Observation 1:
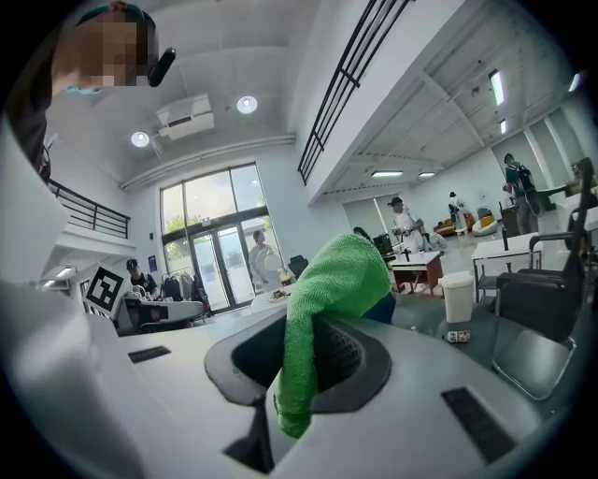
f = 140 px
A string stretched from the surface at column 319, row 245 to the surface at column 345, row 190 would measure 2.1 meters.
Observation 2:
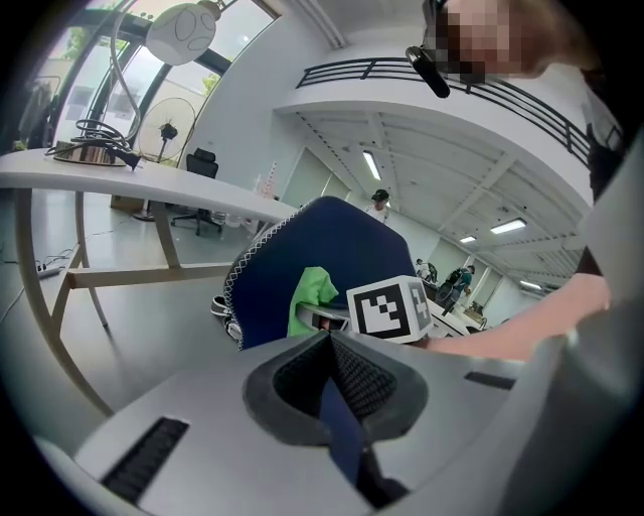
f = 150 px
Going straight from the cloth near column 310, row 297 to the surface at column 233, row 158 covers 3.3 meters.
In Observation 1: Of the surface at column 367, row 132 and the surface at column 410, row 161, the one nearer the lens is the surface at column 367, row 132.
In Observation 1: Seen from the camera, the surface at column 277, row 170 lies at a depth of 4.3 meters.
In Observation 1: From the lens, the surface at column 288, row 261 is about 3.9 meters away.
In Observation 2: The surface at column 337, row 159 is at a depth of 4.3 meters.
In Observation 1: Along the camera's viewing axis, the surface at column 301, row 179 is 4.4 meters out.
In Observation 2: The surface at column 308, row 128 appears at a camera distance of 3.0 meters.
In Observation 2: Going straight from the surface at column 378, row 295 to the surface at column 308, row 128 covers 4.3 meters.
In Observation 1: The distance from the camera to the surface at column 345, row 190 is 4.5 meters.
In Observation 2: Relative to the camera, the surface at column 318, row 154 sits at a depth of 3.7 meters.
